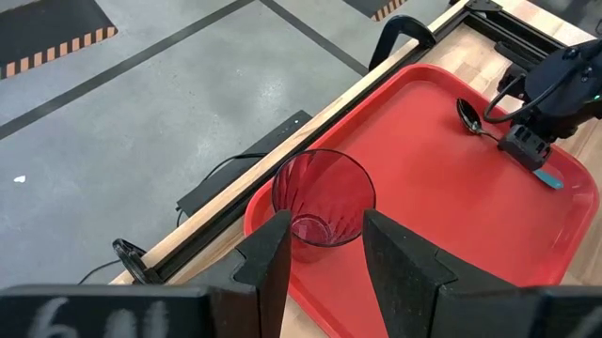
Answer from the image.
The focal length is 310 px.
Query: Question for the scene: gripper goes 20 cm ahead in its facing direction — is the tray at pixel (x=456, y=192) still beyond it? (Y/N)
Result: Y
